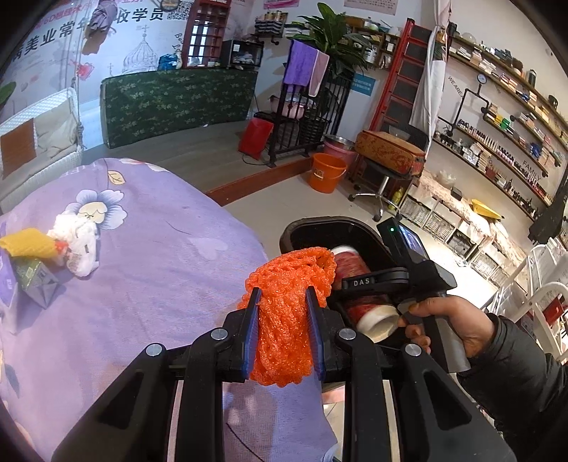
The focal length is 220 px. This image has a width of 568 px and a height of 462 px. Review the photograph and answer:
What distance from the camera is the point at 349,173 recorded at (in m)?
2.073

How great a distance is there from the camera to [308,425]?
13.3cm

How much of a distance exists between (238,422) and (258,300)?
0.114 meters

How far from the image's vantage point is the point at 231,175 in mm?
1424

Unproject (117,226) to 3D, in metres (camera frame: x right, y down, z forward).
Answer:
(-0.247, -0.019, 0.250)

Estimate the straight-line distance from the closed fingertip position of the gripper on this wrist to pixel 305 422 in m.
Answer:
0.120

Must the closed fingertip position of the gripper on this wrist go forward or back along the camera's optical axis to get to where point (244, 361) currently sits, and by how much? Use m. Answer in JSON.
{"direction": "back", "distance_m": 0.067}

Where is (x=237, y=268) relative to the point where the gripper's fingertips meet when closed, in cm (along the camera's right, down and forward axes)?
(-5.2, -0.3, 10.2)

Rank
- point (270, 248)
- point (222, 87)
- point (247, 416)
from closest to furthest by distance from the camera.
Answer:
point (247, 416)
point (270, 248)
point (222, 87)

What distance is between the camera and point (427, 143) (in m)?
1.389

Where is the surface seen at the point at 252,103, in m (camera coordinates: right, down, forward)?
(-0.456, -1.852, 2.556)

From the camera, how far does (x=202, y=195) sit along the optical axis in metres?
0.324

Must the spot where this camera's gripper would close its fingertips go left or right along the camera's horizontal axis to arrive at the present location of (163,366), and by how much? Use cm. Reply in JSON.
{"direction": "left", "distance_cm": 4.1}

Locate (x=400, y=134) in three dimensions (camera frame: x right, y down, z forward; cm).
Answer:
(94.5, -85.9, 147.1)

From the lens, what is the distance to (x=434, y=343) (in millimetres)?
167

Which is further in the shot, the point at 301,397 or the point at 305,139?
the point at 305,139

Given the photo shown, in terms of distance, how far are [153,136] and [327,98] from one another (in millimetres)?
1862

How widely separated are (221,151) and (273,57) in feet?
5.506

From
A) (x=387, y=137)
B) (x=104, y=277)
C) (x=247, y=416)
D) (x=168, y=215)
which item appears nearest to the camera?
(x=247, y=416)

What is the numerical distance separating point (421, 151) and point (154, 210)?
5.643ft

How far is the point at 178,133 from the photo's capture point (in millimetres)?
1926

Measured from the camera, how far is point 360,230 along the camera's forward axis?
43.7 centimetres

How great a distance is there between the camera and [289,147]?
5.559 ft

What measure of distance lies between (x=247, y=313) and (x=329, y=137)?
2.136 metres

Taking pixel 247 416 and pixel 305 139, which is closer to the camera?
pixel 247 416

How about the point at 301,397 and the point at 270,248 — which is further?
the point at 270,248

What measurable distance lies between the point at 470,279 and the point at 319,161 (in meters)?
1.630
